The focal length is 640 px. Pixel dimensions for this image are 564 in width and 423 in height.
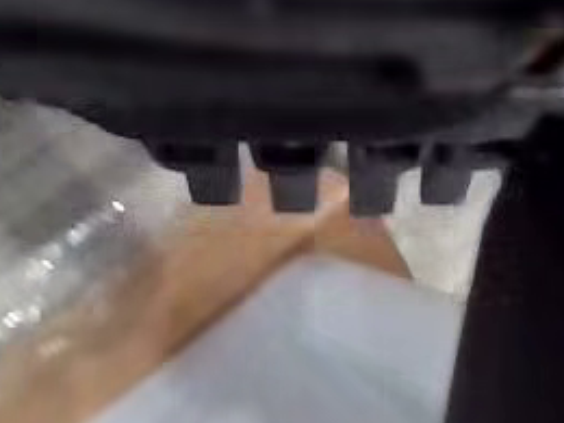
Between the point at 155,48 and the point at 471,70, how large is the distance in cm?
2.7

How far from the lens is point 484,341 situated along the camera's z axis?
0.204ft

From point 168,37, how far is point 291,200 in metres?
0.095

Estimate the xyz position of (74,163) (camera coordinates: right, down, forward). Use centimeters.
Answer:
(-22.2, -4.8, 73.5)

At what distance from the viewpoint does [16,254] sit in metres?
0.734

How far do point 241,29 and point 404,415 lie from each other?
0.341 meters

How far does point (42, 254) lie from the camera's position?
747mm

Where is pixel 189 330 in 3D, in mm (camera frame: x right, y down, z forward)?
(-76, 104, 555)

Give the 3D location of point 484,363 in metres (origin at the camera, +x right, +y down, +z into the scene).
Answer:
(0.020, 0.015, 0.062)

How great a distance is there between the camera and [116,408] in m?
0.512

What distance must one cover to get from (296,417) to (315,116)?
360mm

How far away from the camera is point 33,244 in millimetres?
740

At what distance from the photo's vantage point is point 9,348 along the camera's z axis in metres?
0.686

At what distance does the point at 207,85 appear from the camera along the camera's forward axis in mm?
62

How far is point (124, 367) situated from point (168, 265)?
0.448ft

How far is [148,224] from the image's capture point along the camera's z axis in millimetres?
759

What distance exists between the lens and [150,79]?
6.3 centimetres

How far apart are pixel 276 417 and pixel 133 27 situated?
38.9 centimetres
